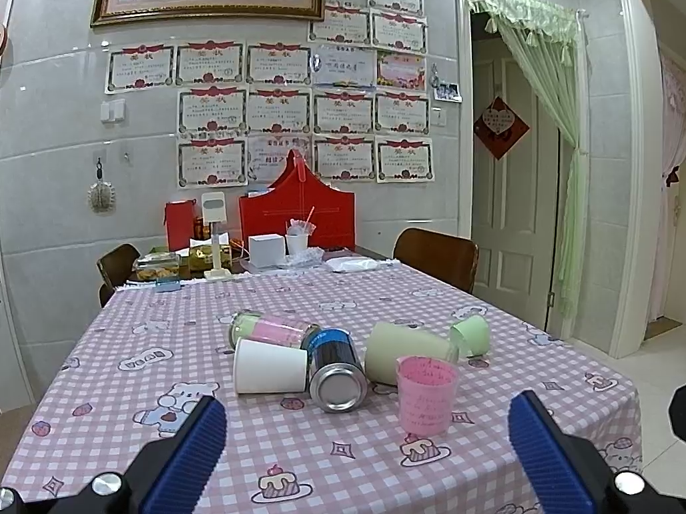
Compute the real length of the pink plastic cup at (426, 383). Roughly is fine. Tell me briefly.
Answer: Somewhere around 3 inches.
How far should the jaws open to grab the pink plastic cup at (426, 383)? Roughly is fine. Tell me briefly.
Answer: Close to 2 inches.
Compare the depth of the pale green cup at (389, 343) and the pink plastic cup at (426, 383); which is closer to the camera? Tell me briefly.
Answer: The pink plastic cup is nearer the lens.
